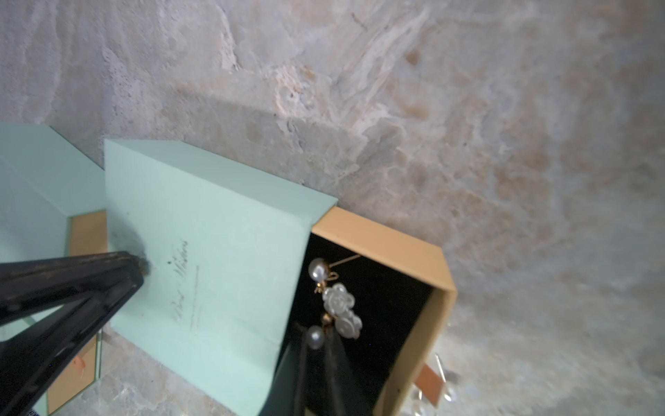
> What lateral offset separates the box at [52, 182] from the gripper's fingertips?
left 142 millimetres
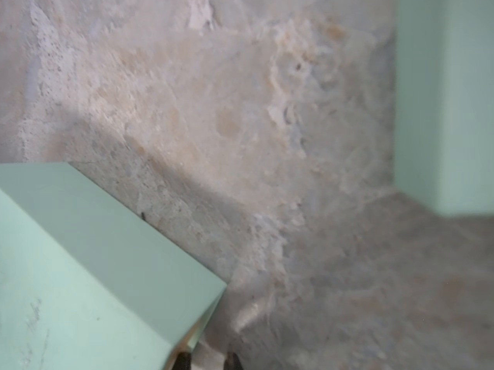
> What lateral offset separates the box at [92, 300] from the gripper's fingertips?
left 37 millimetres
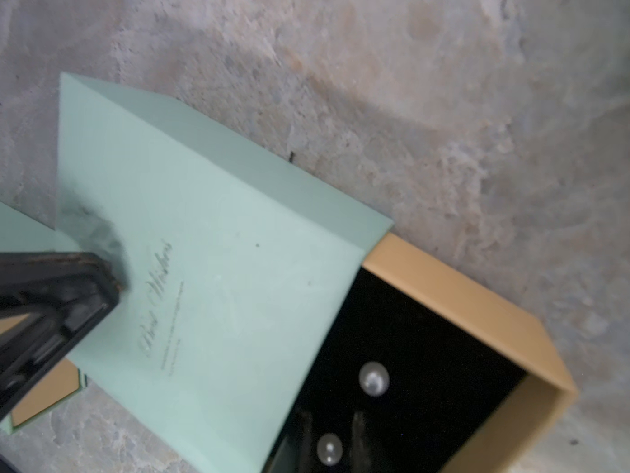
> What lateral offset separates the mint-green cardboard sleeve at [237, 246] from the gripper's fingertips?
left 25 millimetres
